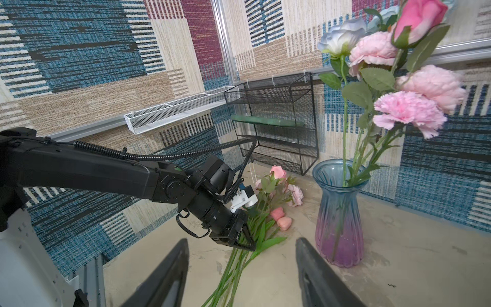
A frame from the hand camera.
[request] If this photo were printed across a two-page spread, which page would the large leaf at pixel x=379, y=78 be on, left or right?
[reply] right
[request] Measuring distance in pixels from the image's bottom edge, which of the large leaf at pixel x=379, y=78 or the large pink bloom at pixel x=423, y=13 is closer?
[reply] the large leaf
